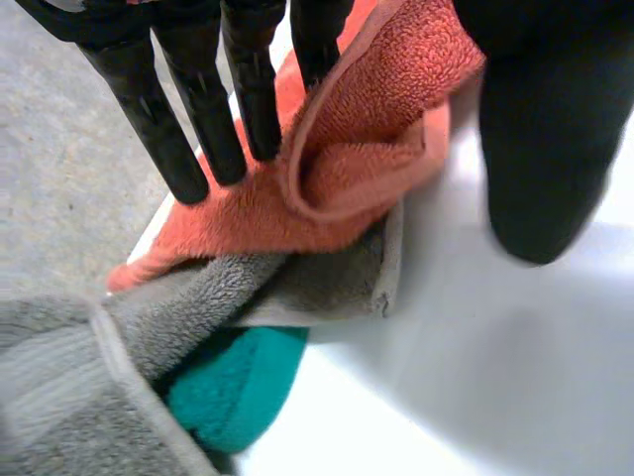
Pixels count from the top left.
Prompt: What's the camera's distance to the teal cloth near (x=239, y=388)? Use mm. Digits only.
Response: 153

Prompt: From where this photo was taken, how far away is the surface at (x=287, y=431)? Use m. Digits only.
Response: 0.152

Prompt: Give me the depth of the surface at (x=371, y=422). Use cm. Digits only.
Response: 12.9

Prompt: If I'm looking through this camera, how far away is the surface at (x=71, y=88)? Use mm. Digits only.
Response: 522

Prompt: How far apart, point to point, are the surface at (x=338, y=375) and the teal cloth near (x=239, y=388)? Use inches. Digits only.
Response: 1.6

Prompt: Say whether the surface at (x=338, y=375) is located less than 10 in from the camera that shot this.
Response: Yes

